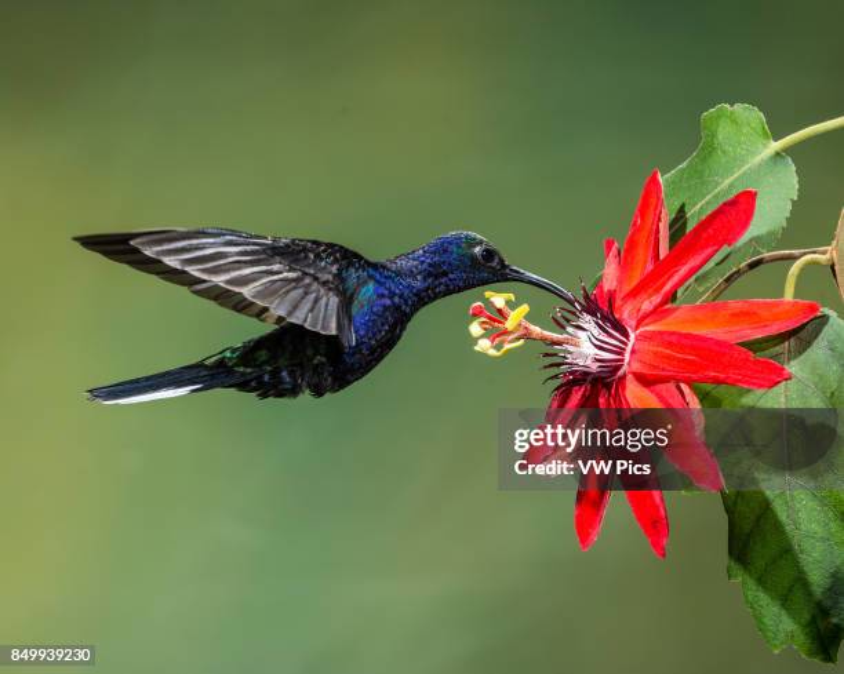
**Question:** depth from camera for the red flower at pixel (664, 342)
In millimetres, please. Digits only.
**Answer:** 380

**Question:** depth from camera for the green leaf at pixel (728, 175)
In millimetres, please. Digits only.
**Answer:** 428

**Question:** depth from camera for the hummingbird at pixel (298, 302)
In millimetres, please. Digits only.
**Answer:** 449

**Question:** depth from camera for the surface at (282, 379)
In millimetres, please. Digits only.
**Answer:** 507

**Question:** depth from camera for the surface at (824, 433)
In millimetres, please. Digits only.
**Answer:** 400

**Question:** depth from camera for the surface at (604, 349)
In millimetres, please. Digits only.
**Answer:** 401

